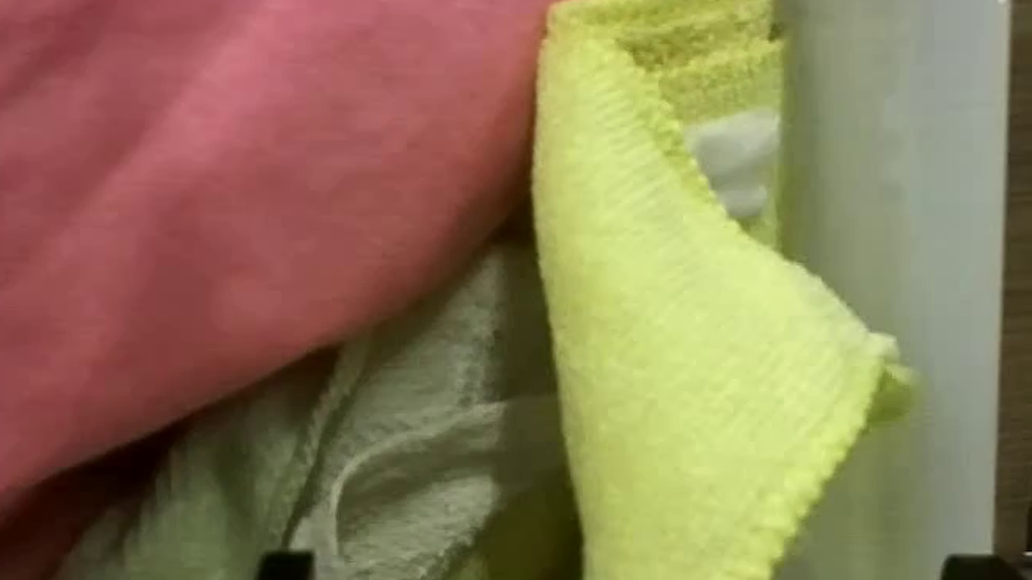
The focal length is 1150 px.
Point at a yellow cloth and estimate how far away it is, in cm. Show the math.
Pixel: (724, 368)
Opposite edges: (563, 413), (879, 407)
Apparent size = √((879 − 563)² + (413 − 407)²) = 316 px
True size ≈ 4.0 cm
Distance = focal length × true size / apparent size = 1150 × 4.0 / 316 = 14.6 cm
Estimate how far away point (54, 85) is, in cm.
14.7
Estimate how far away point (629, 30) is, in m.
0.168
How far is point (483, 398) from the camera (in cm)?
19.5
